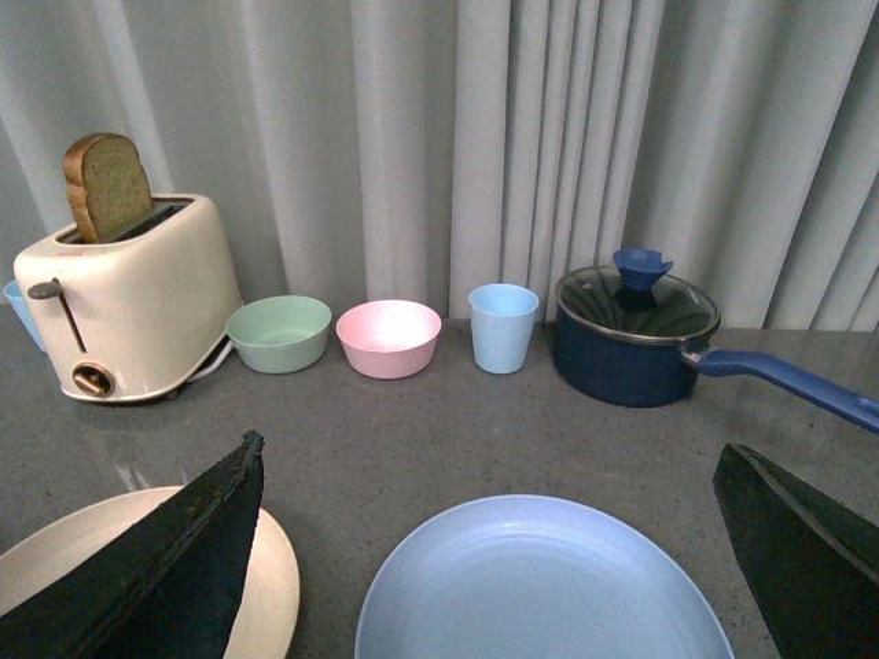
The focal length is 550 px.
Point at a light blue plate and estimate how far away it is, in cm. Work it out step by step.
Position in the image: (543, 582)
Opposite edges: (375, 576), (688, 576)
Apparent size = 688 - 375 = 313 px
Real size ≈ 20.7 cm
Depth = focal length · real size / apparent size = 550 · 20.7 / 313 = 36.4 cm
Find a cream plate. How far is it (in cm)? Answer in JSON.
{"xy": [279, 582], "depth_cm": 35.2}
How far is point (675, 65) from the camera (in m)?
0.56
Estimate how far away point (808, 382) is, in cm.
43.5
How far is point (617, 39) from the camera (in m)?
0.52
